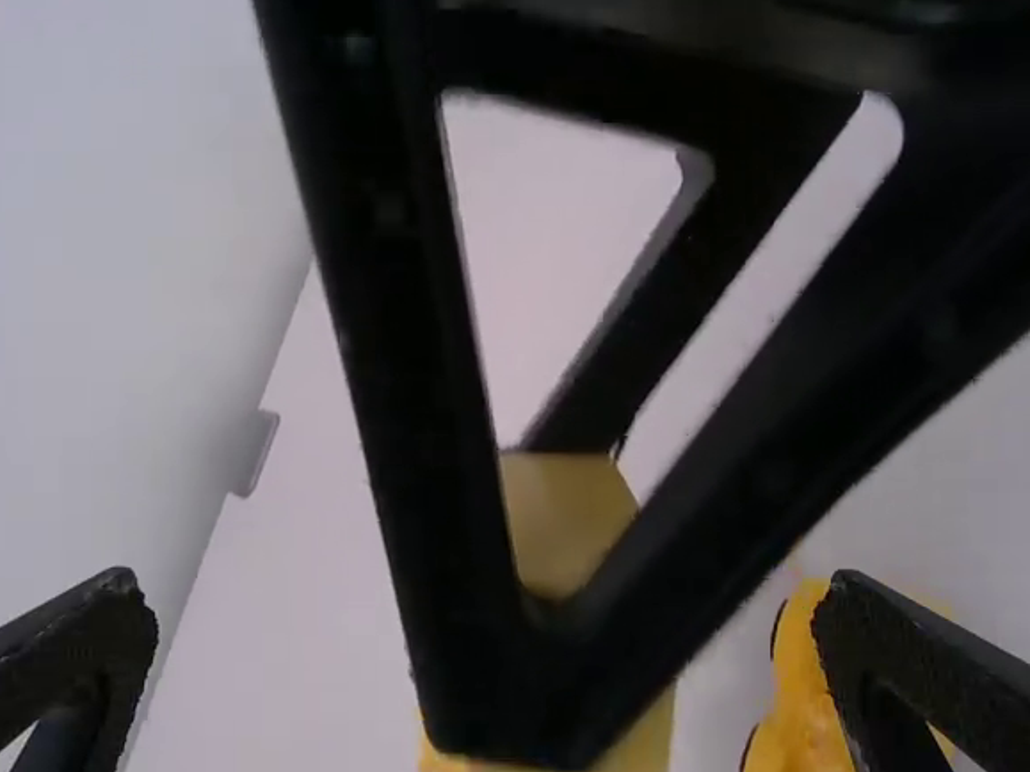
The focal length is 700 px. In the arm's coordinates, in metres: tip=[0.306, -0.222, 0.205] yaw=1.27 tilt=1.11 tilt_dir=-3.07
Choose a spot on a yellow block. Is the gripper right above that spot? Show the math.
Yellow block: pixel (570, 502)
Where the gripper would land: (856, 700)
Offset right in the picture ≈ 0.023 m (measured parallel to the ground, though from here the point appears left of the landing spot)
Offset up in the picture ≈ 0.006 m
Picture right, in the arm's axes = (cos(yaw), sin(yaw)) = (cos(1.27), sin(1.27)) = (0.296, 0.955)
Picture up, in the arm's axes = (-sin(yaw), cos(yaw)) = (-0.955, 0.296)
Move = offset right * picture right + offset up * picture up = 0.023 * (0.296, 0.955) + 0.006 * (-0.955, 0.296) = (0.001, 0.024) m
Target = tip + move = (0.306, -0.222) + (0.001, 0.024) = (0.307, -0.198) m
Length of the move = sqrt(0.001^2 + 0.024^2) = 0.024 m
Lined up (within 0.02 m)? 0.024 >= 0.02, so no
